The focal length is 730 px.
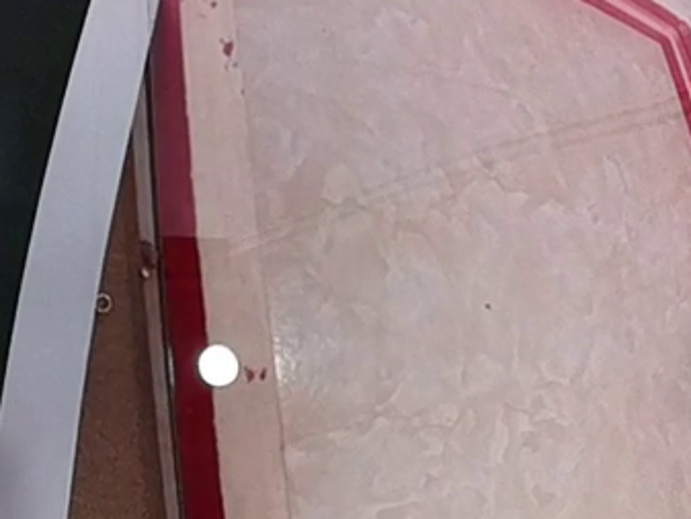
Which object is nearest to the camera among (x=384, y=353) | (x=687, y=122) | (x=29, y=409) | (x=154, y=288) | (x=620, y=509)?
(x=29, y=409)

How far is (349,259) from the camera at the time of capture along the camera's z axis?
0.193 metres

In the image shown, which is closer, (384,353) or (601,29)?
(384,353)

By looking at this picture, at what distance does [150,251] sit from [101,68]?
0.045m

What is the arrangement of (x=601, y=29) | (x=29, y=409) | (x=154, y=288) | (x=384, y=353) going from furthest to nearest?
(x=601, y=29) → (x=384, y=353) → (x=154, y=288) → (x=29, y=409)

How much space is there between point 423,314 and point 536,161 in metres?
0.092

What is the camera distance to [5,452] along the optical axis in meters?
0.123

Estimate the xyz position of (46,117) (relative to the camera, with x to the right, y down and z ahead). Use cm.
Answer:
(-6.4, -3.1, 14.6)

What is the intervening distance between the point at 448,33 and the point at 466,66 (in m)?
0.013

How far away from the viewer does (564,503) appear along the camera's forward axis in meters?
0.223

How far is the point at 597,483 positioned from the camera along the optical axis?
0.776ft

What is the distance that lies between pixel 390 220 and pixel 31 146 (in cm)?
10.2

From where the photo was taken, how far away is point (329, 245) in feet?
0.622

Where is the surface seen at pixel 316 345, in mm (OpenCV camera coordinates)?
(-7, 21, 178)

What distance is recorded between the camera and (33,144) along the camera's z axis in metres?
0.143

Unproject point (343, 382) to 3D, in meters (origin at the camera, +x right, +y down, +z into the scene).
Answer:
(0.000, 0.031, 0.180)

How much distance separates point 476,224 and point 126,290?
121mm

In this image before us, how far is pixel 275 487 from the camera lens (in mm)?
156

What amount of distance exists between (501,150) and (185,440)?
0.507ft

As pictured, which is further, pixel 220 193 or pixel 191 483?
pixel 220 193

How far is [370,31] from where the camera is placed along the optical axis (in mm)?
225

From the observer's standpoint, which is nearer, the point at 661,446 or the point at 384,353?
the point at 384,353

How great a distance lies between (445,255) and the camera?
0.711 ft
